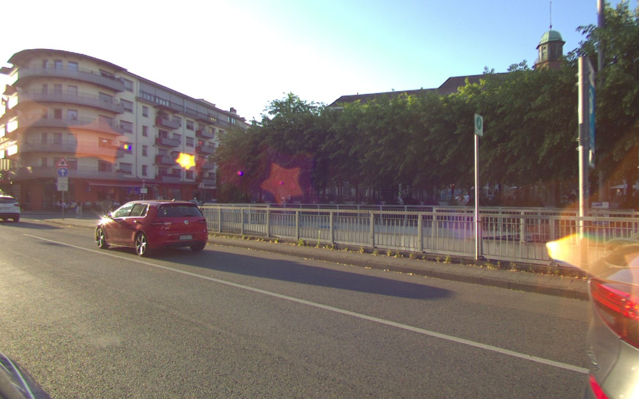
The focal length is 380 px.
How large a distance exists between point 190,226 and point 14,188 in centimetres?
5573

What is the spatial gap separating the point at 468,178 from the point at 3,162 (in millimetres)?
66690

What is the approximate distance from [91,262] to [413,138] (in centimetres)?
1717

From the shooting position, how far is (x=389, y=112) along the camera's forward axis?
2212 cm

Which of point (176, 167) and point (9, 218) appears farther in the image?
point (176, 167)

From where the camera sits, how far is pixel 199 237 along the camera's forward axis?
376 inches

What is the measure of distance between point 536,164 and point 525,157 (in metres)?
0.76

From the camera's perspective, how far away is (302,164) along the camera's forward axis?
2634 centimetres

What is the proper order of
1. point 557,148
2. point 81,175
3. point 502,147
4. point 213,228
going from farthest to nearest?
point 81,175 → point 502,147 → point 557,148 → point 213,228

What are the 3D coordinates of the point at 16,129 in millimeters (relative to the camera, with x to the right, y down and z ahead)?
(-35419, -8013, 44627)

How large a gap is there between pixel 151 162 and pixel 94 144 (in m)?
10.1

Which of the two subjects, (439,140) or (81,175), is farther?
(81,175)

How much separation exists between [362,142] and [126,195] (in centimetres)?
4725

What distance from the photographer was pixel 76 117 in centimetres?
4555

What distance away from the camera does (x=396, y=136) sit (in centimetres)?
2162

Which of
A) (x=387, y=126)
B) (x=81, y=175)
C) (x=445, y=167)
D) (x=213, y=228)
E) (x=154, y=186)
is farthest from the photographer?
(x=154, y=186)

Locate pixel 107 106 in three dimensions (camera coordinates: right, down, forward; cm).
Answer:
(-2645, -1135, 4736)

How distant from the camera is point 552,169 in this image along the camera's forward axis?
1622cm

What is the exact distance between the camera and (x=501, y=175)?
19.0m

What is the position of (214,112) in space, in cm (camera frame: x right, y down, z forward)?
(-2000, -1621, 7249)

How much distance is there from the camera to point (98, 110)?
47399mm

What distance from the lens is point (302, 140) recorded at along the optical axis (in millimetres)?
26311
